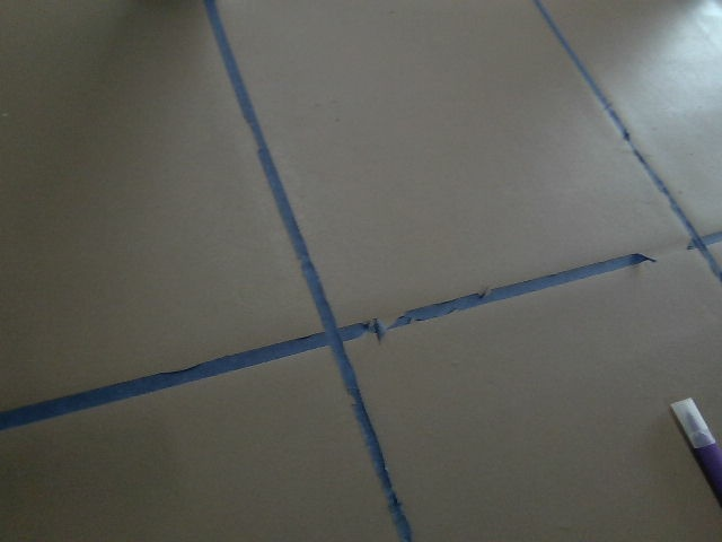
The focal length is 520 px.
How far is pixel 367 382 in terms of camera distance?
1.152ft

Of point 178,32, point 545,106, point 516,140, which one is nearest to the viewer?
point 178,32

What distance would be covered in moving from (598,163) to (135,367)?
46.0cm

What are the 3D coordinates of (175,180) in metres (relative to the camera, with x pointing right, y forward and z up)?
(-0.134, 0.378, 0.068)

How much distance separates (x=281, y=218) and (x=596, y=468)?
0.946 feet

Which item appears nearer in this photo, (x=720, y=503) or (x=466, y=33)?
(x=720, y=503)

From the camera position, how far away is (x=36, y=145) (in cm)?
35.9

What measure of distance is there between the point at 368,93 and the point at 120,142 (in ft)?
0.710

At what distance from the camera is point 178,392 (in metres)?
0.314

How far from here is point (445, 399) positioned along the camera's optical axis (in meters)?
0.362

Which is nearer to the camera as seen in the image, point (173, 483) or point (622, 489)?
point (173, 483)

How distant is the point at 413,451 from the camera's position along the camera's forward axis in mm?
339

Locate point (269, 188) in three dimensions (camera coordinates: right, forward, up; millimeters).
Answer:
(-70, 399, 65)

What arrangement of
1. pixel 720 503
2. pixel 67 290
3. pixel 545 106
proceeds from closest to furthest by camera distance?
1. pixel 67 290
2. pixel 720 503
3. pixel 545 106

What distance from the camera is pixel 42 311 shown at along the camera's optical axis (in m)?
0.312

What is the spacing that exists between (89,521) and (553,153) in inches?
18.79

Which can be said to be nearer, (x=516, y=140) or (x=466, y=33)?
(x=516, y=140)

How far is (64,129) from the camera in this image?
1.218 feet

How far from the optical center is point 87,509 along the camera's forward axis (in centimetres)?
27.5

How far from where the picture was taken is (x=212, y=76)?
43.2cm

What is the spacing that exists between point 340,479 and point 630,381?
0.815ft

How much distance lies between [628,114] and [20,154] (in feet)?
1.906

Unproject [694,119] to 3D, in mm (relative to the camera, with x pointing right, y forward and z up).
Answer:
(392, 616, 183)
